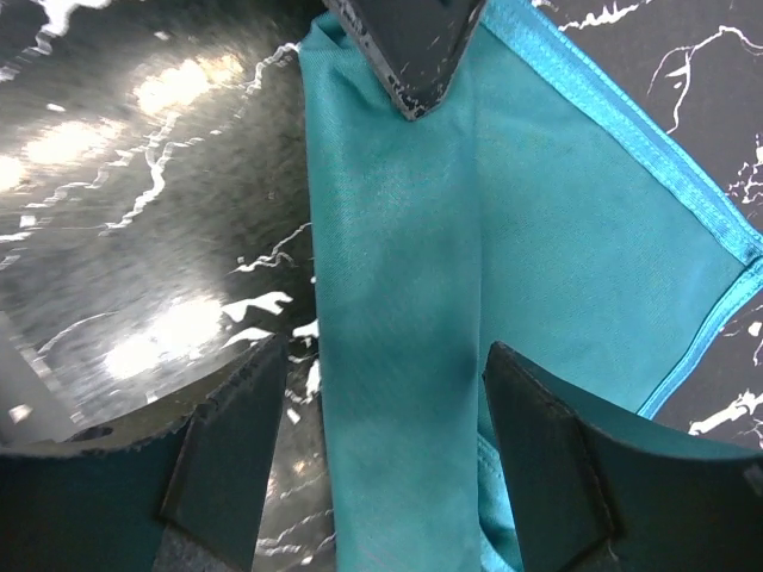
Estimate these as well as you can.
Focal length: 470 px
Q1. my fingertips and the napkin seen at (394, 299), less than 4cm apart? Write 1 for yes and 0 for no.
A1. 1

